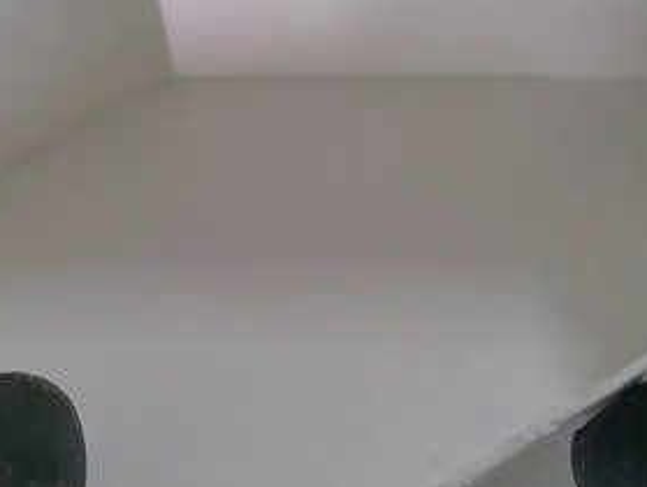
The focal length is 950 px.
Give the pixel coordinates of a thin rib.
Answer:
[441, 483]

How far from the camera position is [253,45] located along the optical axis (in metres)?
0.16

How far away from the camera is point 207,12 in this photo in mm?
162

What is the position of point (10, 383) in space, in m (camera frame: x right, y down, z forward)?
(-0.031, 0.014, 0.092)

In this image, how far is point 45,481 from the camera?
8.8 centimetres

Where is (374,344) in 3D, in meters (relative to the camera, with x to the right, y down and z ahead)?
(0.007, 0.015, 0.138)

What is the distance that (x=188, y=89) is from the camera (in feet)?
0.56

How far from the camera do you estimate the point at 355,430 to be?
126 millimetres

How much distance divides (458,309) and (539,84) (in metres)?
0.05

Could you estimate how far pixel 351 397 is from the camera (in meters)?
0.13

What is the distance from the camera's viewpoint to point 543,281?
14.3 cm

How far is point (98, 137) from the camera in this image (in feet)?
0.55
